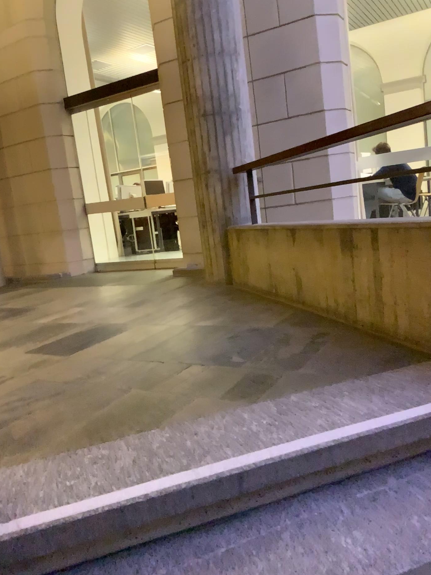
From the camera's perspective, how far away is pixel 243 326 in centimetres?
271

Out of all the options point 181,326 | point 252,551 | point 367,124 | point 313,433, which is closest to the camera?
point 252,551

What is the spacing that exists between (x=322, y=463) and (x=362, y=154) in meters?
4.15

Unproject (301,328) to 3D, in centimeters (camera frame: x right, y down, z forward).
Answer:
(44, 21, 253)

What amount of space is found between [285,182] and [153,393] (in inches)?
119

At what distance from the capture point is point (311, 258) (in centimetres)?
279

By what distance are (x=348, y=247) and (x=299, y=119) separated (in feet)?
7.99

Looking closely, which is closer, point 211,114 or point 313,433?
point 313,433

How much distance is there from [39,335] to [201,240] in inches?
67.0

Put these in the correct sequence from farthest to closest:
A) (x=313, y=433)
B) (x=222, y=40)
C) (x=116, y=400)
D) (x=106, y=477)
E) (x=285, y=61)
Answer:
(x=285, y=61) → (x=222, y=40) → (x=116, y=400) → (x=313, y=433) → (x=106, y=477)

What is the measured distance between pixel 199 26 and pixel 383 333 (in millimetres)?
2839

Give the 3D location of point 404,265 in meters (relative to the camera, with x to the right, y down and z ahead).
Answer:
(0.77, -0.09, 2.03)

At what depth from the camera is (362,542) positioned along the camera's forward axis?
3.87ft

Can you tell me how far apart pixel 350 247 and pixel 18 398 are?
5.32 feet

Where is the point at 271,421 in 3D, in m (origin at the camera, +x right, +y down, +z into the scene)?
(0.17, 0.41, 1.52)

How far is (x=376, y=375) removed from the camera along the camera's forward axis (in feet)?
5.90

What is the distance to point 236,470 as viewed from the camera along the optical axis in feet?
4.24

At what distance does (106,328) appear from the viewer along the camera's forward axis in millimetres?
3038

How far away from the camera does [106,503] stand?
1199 millimetres

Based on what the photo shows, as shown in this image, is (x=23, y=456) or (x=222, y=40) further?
(x=222, y=40)

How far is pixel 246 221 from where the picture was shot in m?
3.94

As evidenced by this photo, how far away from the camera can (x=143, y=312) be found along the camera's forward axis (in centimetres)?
338

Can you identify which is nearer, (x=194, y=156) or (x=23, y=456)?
(x=23, y=456)
